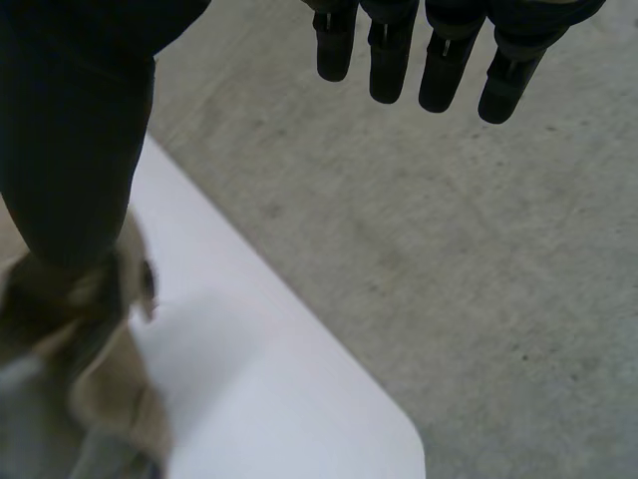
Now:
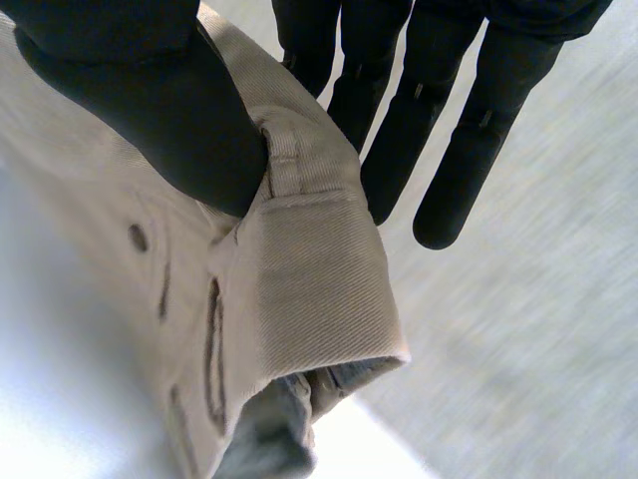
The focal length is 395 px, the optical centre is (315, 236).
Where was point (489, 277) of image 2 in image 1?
[395, 175]
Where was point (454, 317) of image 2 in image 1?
[362, 205]
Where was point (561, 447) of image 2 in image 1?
[424, 308]
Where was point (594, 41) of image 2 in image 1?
out of view
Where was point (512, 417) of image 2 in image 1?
[394, 286]
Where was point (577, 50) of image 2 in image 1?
out of view
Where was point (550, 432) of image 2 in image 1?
[419, 298]
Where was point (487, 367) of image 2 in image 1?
[382, 247]
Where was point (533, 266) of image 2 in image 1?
[431, 169]
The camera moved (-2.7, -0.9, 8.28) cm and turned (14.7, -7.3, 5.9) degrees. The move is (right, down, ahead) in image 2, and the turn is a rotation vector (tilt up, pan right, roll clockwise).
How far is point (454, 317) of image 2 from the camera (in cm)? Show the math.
Same point in image 1: (362, 205)
Lens distortion: small
With the camera's turn undone = (362, 205) rotated by (-14.7, 7.3, -5.9) degrees = (417, 300)
Parallax in x = 417 − 454 = -37 px
Pixels from centre = 417 − 315 = 102 px
Depth = (focal length × move right − pixels from centre × move ahead) / parallax = (395 × (-2.7) − 102 × 8.28) / (-37) = (-1066.5 − 844.56) / (-37) = -1911.06 / (-37) = 51.7 cm
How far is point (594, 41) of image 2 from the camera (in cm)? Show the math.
Same point in image 1: out of view, so can't triangulate
Depth ≈ 46.9 cm
